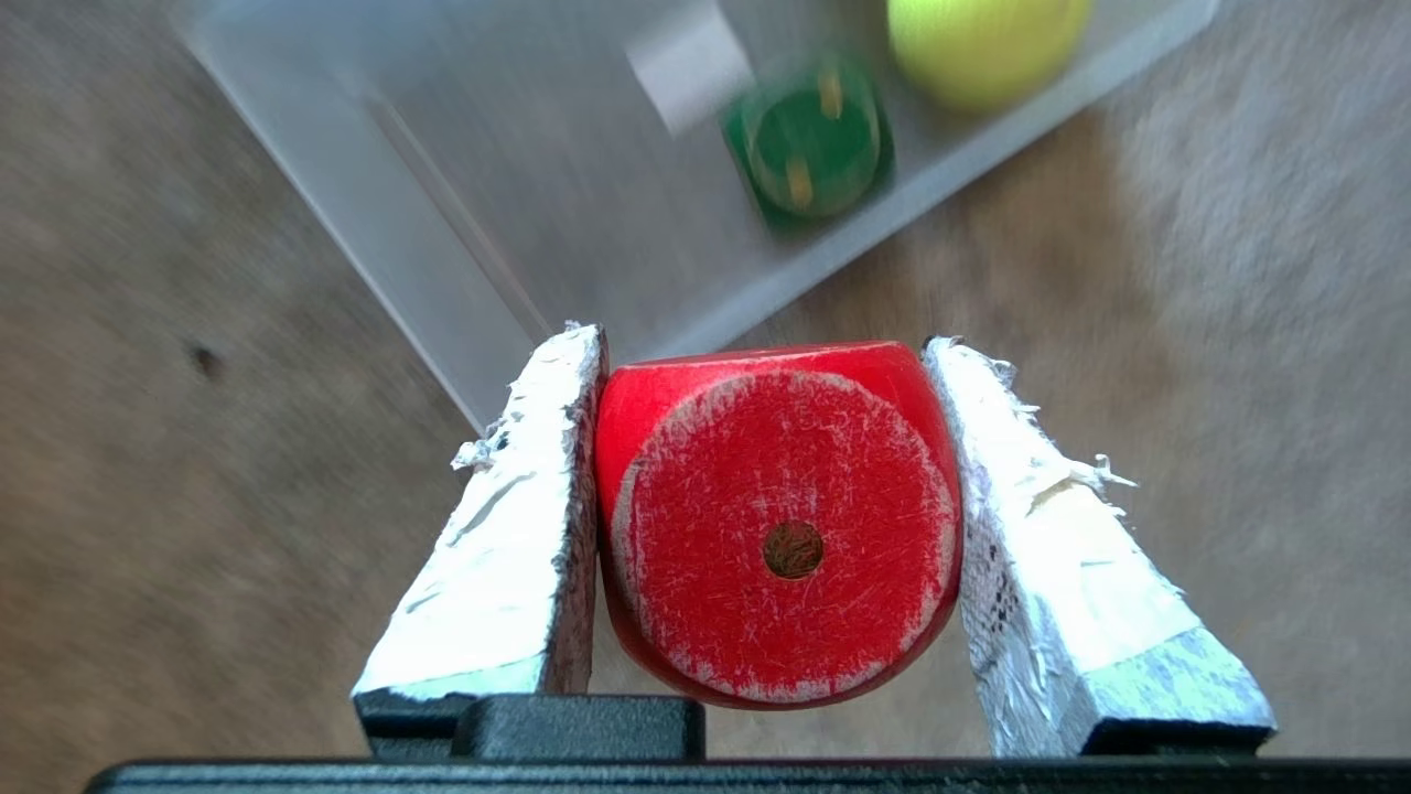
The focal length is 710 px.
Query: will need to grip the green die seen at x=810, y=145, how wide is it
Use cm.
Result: 5.3 cm
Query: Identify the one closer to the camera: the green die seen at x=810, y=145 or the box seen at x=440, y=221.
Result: The green die
